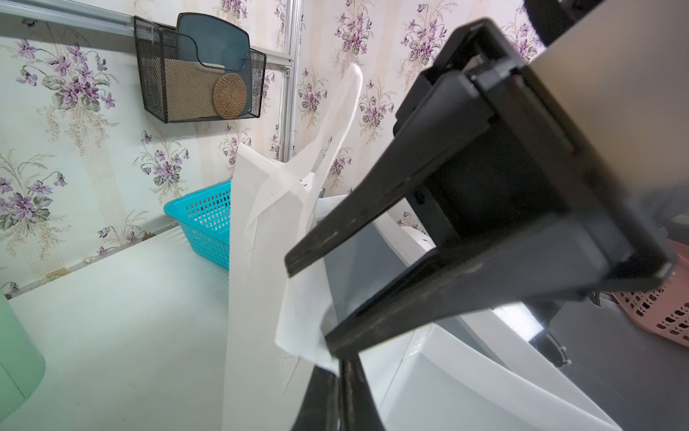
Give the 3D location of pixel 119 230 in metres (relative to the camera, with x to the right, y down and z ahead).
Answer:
(-0.477, 0.035, 0.521)

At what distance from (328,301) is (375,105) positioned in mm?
769

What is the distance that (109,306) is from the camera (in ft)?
1.278

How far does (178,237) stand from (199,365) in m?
0.308

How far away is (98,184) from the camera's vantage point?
470 mm

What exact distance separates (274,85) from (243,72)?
0.252m

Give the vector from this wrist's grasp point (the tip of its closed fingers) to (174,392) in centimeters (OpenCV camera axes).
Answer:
(-21.2, 16.5, 21.4)

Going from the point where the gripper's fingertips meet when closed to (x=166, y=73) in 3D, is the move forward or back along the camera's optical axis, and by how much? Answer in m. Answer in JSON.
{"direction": "forward", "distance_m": 0.328}

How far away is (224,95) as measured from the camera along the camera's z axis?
1.814 feet

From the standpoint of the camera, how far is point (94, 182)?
0.462 metres

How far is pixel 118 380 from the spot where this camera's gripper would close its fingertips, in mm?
387

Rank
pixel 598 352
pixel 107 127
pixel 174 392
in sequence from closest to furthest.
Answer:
pixel 174 392, pixel 107 127, pixel 598 352

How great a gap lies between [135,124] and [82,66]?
4.38 inches

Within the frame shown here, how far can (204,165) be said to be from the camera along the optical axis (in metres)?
0.672

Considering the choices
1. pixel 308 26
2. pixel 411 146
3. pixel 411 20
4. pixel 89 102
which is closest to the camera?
pixel 411 146

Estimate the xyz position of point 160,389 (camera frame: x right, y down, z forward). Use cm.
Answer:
(-23.1, 21.3, 30.9)

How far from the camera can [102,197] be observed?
48.1 centimetres

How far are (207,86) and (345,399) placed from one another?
0.603 metres

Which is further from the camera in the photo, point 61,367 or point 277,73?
point 277,73

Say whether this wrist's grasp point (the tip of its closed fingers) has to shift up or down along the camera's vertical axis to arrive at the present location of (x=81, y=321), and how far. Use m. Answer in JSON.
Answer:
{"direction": "down", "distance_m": 0.104}

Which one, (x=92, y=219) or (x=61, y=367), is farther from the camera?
(x=92, y=219)

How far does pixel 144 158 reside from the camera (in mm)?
531

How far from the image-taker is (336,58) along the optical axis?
2.540 ft

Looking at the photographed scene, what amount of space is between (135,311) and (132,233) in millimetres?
235

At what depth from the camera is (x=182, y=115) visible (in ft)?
1.580

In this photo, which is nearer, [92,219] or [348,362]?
[348,362]

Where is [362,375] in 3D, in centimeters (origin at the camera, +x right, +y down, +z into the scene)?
(0.7, 4.6, 7.3)
